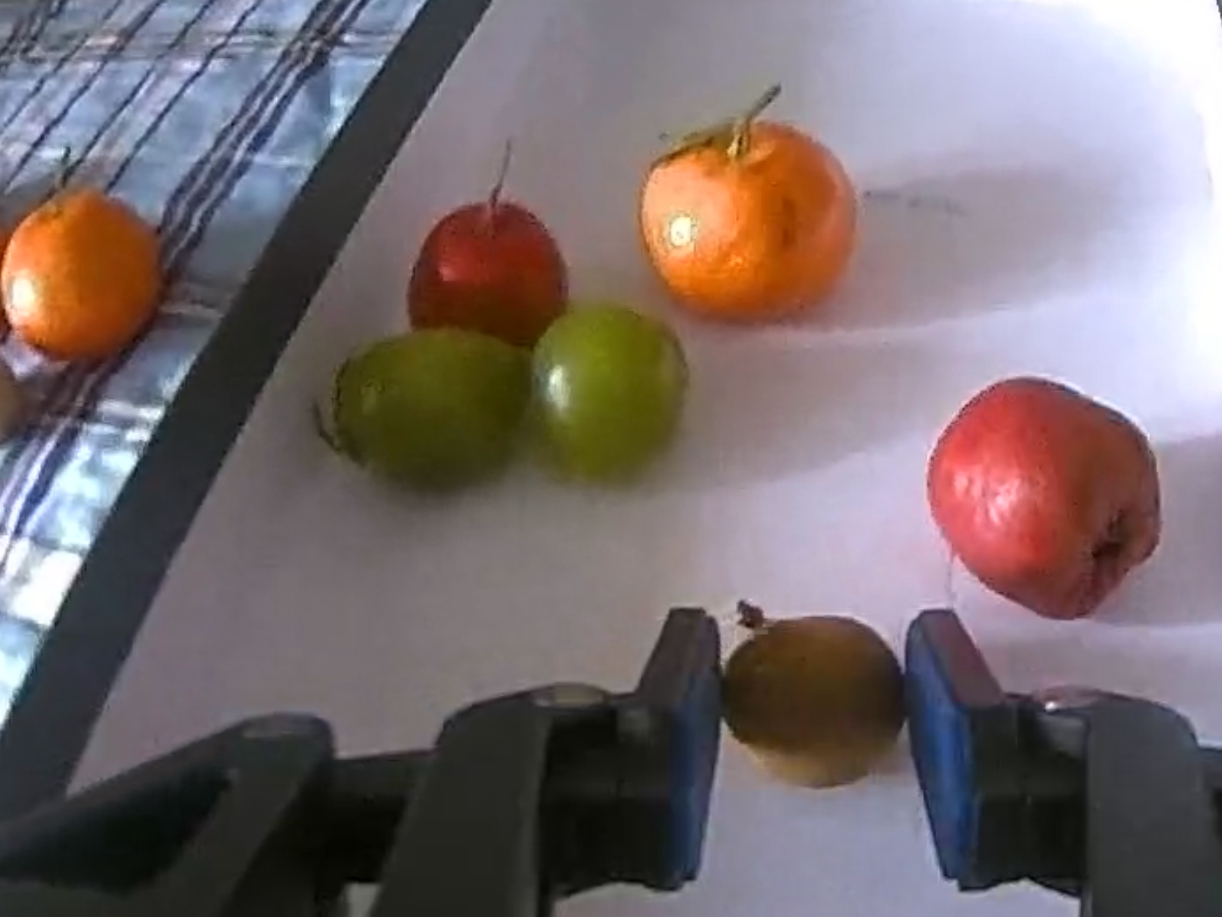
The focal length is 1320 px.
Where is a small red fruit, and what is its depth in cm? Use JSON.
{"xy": [488, 271], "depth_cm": 22.9}
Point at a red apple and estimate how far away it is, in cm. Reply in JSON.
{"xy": [1042, 493], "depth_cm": 17.9}
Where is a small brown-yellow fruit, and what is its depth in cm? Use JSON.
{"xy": [811, 700], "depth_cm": 13.5}
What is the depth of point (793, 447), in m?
0.225
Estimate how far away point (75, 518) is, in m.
0.230
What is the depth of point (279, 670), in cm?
19.5
